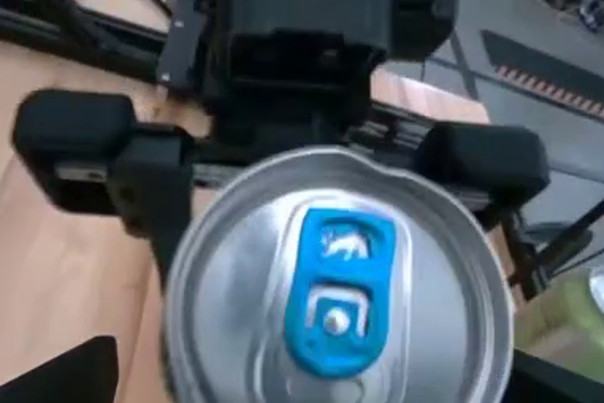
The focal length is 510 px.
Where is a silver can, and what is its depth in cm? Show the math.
Position in the image: (336, 319)
Endpoints: (171, 266), (502, 392)
Apparent span = sqrt((502 - 171)**2 + (392 - 266)**2) = 354 px
True span ~ 5.4 cm
Distance from the camera = focal length * true span / apparent span = 510 * 5.4 / 354 = 7.8 cm
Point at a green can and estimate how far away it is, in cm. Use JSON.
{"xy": [590, 326], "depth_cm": 30.3}
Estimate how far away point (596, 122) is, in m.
2.869
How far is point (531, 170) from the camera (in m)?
0.177
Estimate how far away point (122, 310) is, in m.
0.393
